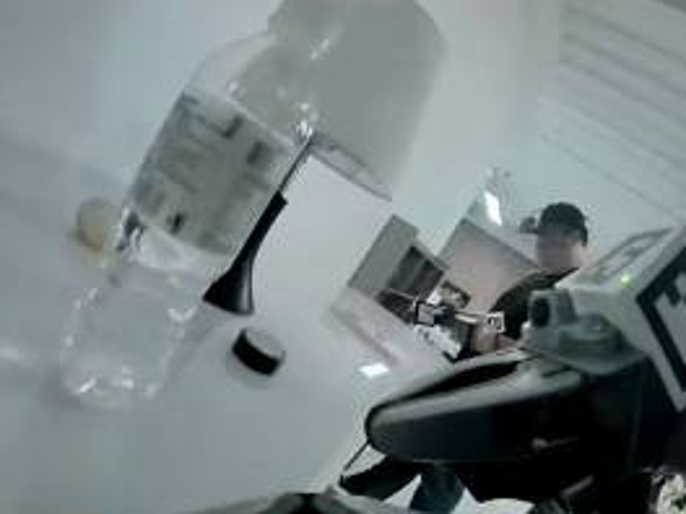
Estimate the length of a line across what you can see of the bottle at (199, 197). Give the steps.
True size: about 5.6 cm
Edge pixels: (144, 164), (251, 228)
Size in pixels = sqrt((251 - 144)^2 + (228 - 164)^2) = 125 px
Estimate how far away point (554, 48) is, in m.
1.841
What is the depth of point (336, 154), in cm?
48.3
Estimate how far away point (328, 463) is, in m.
0.278
